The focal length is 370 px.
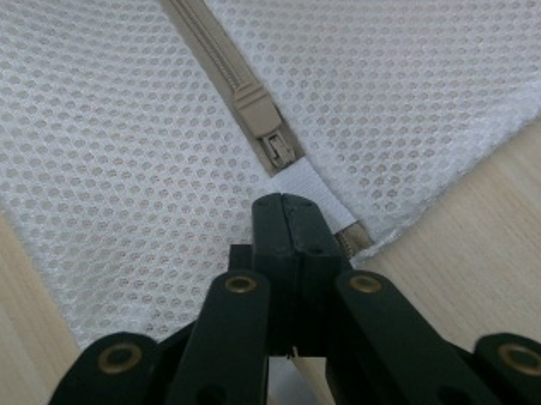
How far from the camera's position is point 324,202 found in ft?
0.324

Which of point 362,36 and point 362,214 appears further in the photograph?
point 362,36

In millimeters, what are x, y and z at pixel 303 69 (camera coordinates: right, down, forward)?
(10, -43, 120)

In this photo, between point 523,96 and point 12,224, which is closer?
point 12,224

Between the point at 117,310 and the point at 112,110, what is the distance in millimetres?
55

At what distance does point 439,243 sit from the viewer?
114 millimetres

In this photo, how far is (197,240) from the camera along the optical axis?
9.7cm

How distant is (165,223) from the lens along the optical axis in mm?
98

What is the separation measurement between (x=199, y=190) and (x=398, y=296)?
5.7 cm

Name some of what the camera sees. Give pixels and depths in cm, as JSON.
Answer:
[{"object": "beige zipper", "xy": [223, 58], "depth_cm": 12.1}]

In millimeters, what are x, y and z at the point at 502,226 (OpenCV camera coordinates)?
(69, 7, 115)

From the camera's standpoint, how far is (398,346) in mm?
53

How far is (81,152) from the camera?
0.100 m

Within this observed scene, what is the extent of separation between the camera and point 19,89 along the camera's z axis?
0.336ft

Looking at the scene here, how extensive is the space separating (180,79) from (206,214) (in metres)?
0.040

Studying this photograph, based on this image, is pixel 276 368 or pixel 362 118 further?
pixel 362 118

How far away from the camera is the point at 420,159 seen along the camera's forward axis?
0.115 metres

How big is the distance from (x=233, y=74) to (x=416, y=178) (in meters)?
0.066
